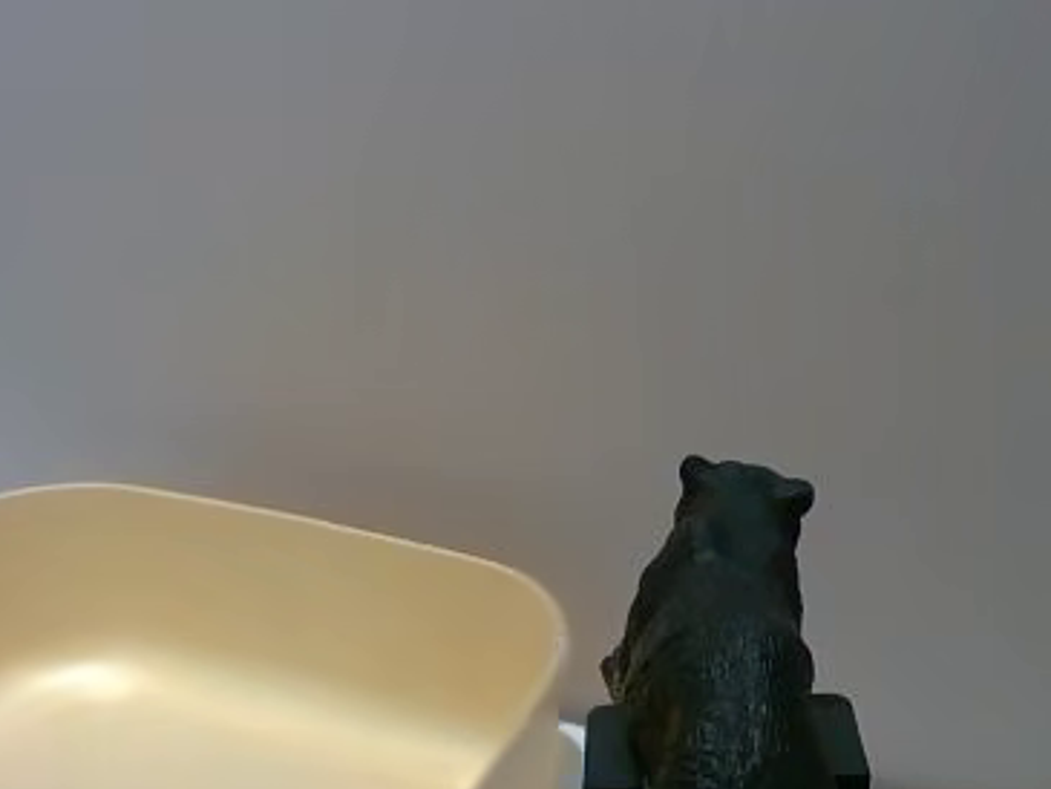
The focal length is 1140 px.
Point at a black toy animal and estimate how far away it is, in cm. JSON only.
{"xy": [721, 637], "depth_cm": 15.5}
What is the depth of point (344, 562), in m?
0.410
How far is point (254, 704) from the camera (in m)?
0.435
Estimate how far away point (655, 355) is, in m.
0.367
